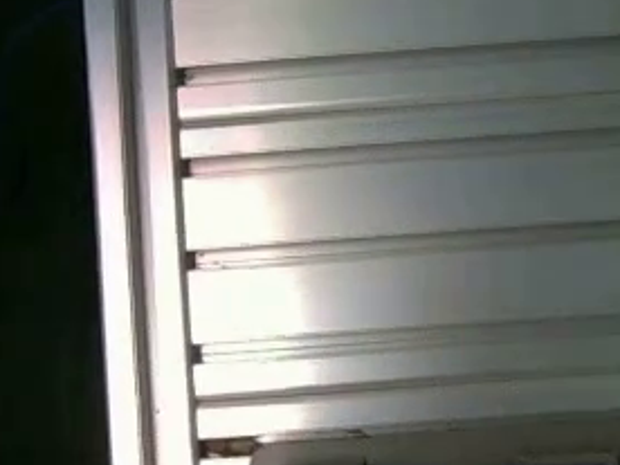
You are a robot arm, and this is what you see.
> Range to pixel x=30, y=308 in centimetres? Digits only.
122.4
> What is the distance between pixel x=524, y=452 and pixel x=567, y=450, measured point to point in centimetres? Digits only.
1.8
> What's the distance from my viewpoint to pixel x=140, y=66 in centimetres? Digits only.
39.4
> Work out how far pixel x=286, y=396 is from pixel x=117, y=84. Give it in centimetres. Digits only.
15.1
